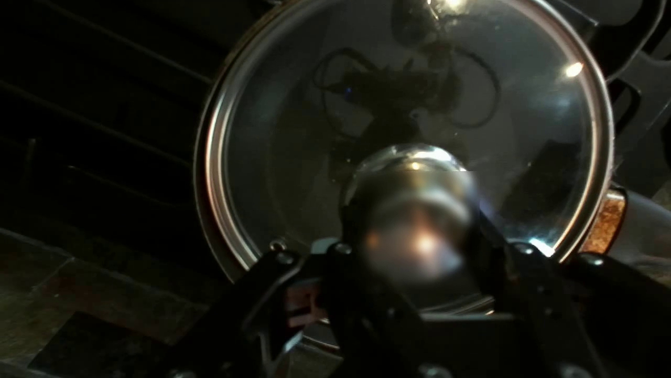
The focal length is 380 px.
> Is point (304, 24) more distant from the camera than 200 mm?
Nope
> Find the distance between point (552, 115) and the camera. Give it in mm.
175 mm
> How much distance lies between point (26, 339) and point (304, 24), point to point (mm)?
259 mm
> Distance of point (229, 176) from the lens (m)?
0.186 m
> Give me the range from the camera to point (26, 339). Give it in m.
0.244 m
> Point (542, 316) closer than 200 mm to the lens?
Yep
